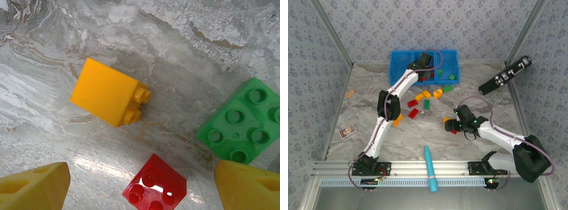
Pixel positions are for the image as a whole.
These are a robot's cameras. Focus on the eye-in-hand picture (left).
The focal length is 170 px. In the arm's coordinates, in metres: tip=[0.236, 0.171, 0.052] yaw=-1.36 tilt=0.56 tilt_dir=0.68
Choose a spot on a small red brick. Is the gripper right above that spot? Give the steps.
Small red brick: pixel (155, 187)
Going straight down, the gripper lands at: (153, 157)
Error right in the image: about 0.003 m
Error up in the image: about -0.018 m
Image right, in the arm's axes = (cos(yaw), sin(yaw)) = (cos(-1.36), sin(-1.36)) = (0.209, -0.978)
Image up, in the arm's axes = (-sin(yaw), cos(yaw)) = (0.978, 0.209)
Move = error right * image right + error up * image up = 0.003 * (0.209, -0.978) + (-0.018) * (0.978, 0.209) = (-0.017, -0.007) m
Goal = tip + move = (0.236, 0.171) + (-0.017, -0.007) = (0.219, 0.164) m
Distance to move = sqrt((-0.017)^2 + (-0.007)^2) = 0.018 m
Lined up (within 0.02 m)? 0.018 < 0.02, so yes
